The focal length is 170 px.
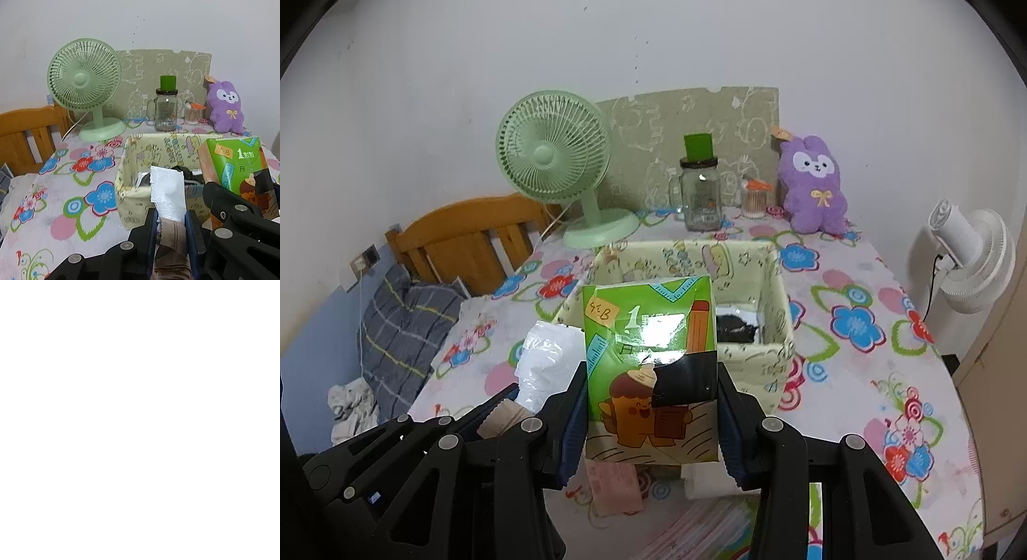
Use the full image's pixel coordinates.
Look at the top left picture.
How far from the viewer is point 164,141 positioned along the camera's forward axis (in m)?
0.326

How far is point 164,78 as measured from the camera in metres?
0.507

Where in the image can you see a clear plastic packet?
(168, 194)

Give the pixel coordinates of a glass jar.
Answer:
(167,108)

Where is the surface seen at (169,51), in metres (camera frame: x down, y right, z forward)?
(-0.337, 0.097, 0.578)

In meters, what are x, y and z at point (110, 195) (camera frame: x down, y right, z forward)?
(0.108, -0.061, 0.321)

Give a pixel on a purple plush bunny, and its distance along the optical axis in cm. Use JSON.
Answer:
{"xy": [226, 105], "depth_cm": 53.9}

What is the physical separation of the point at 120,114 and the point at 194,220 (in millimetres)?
632

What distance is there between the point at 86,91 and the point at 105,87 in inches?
1.99

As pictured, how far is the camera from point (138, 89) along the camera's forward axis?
650 mm

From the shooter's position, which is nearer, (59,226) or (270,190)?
(270,190)

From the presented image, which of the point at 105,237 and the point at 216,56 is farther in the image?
the point at 216,56

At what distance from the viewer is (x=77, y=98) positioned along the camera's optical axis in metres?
0.442

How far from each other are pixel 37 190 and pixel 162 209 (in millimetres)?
366

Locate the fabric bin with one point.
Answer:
(129, 169)

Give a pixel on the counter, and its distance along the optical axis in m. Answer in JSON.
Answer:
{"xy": [63, 203], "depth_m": 0.308}

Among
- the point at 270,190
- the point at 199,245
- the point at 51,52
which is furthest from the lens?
the point at 51,52

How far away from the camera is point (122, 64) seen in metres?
0.606

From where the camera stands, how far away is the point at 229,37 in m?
0.526

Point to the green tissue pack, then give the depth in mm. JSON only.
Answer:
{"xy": [235, 163], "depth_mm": 103}

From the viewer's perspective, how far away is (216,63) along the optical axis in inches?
22.94

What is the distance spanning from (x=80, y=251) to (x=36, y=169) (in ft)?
2.319

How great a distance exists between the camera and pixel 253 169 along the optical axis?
102mm
